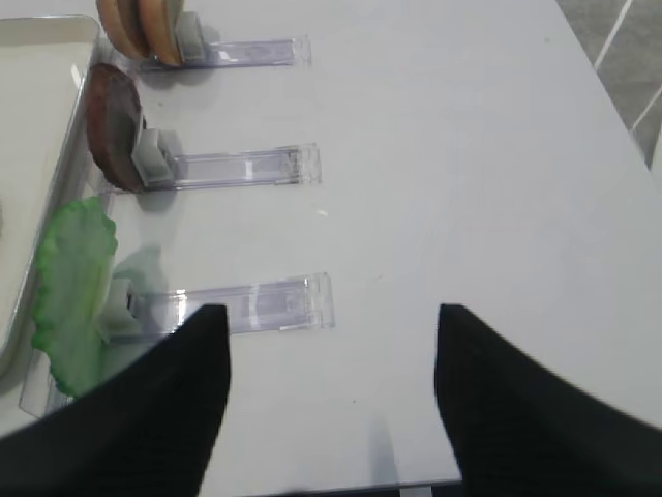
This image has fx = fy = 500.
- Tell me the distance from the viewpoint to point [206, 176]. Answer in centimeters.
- 41.3 centimeters.
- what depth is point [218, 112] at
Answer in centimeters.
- 45.5 centimeters.
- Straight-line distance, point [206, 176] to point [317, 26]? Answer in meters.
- 0.220 meters.
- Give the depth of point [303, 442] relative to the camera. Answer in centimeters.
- 29.8 centimeters.
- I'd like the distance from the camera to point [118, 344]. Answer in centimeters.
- 32.8 centimeters.
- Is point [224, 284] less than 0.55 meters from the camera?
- Yes.
